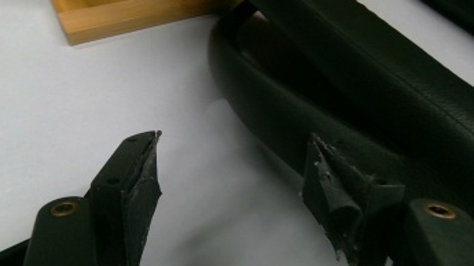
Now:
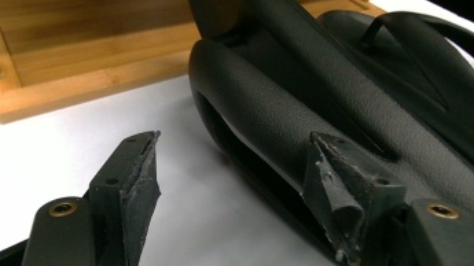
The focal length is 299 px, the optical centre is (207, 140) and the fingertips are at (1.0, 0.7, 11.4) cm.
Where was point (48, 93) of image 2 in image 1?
[117, 14]
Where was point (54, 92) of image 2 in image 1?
[122, 13]
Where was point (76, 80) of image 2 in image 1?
[143, 2]
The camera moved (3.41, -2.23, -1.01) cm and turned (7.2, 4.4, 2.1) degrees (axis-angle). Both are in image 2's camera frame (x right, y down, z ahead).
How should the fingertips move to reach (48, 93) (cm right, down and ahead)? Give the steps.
In image 1: (117, 14)
Lens distortion: small
Without the rotation = (117, 14) rotated by (-7.2, -4.4, -2.1) degrees = (92, 57)
Disparity in x = 92 - 48 = 44 px
Pixels from centre = 92 - 207 = -115 px
Depth = (focal length * move right - pixels from centre * move ahead) / disparity = (299 * 3.41 - (-115) * (-1.01)) / 44 = (1019.59 - 116.15) / 44 = 903.44 / 44 = 20.5 cm
Right of the camera = (x - centre x) * depth / focal length = (48 - 207) * 20.5 / 299 = -10.9 cm
Down from the camera = (y - centre y) * depth / focal length = (93 - 140) * 20.5 / 299 = -3.2 cm
Offset = (right, down, depth) - fingertips = (-10.9, -3.2, 20.5) - (1.0, 0.7, 11.4) = (-11.9, -3.9, 9.1) cm
Between the fingers? no
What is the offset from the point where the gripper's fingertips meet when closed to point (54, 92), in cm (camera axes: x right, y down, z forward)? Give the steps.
In image 1: (122, 13)
Lens distortion: small
Without the rotation = (122, 13) rotated by (-7.2, -4.4, -2.1) degrees = (97, 56)
Disparity in x = 97 - 54 = 43 px
Pixels from centre = 97 - 207 = -110 px
Depth = (focal length * move right - pixels from centre * move ahead) / disparity = (299 * 3.41 - (-110) * (-1.01)) / 43 = (1019.59 - 111.1) / 43 = 908.49 / 43 = 21.1 cm
Right of the camera = (x - centre x) * depth / focal length = (54 - 207) * 21.1 / 299 = -10.8 cm
Down from the camera = (y - centre y) * depth / focal length = (92 - 140) * 21.1 / 299 = -3.4 cm
Offset = (right, down, depth) - fingertips = (-10.8, -3.4, 21.1) - (1.0, 0.7, 11.4) = (-11.8, -4.1, 9.7) cm
Between the fingers? no
